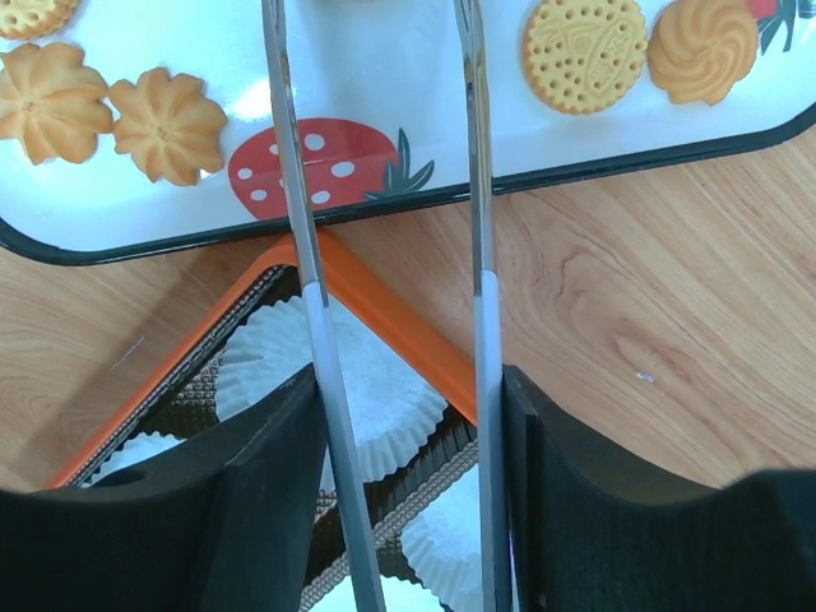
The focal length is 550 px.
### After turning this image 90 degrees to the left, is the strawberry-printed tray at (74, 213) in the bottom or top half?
bottom

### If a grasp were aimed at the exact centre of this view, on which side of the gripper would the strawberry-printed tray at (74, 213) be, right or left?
left

